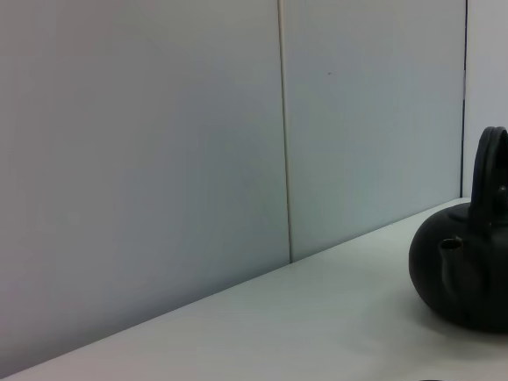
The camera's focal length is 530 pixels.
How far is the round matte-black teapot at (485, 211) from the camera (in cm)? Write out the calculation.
Physical size ≈ 15.3 cm
Opposite edges: (485, 131), (485, 330)
Apparent size = 330 − 131 = 199 px
Distance from the camera = focal length × physical size / apparent size = 530 × 15.3 / 199 = 40.7 cm
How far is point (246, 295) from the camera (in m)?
0.528
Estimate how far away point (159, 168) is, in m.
0.478
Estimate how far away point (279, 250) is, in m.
0.602
